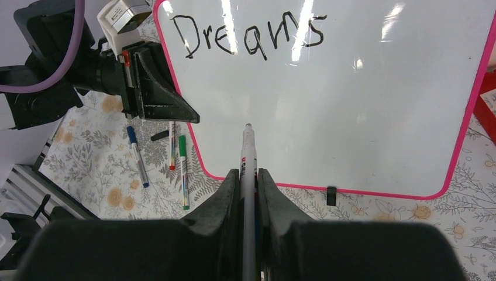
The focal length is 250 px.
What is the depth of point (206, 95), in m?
0.351
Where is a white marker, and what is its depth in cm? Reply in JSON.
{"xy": [248, 151], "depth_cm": 15.4}
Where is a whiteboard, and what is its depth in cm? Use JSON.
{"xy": [348, 91], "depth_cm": 28.4}
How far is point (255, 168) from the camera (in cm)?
14.3
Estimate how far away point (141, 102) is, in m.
0.355
